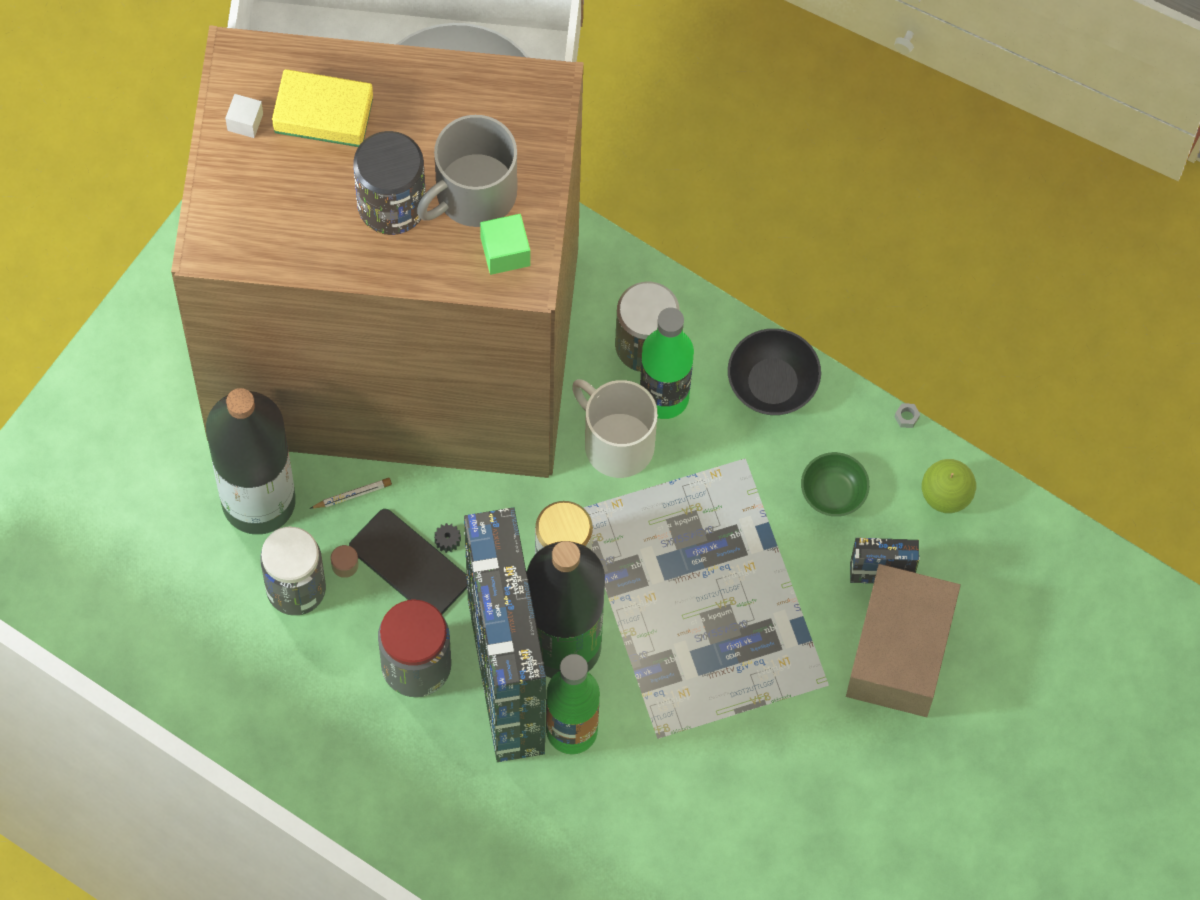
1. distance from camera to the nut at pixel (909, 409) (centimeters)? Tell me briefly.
Looking through the camera, the nut at pixel (909, 409) is about 463 cm away.
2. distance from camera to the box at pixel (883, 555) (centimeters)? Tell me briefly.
Looking through the camera, the box at pixel (883, 555) is about 448 cm away.
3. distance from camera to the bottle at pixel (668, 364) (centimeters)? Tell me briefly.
Looking through the camera, the bottle at pixel (668, 364) is about 448 cm away.
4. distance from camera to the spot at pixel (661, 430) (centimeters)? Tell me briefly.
Looking through the camera, the spot at pixel (661, 430) is about 462 cm away.
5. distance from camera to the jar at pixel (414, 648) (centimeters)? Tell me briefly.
Looking through the camera, the jar at pixel (414, 648) is about 438 cm away.
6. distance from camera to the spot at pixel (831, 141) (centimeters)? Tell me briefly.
Looking through the camera, the spot at pixel (831, 141) is about 564 cm away.
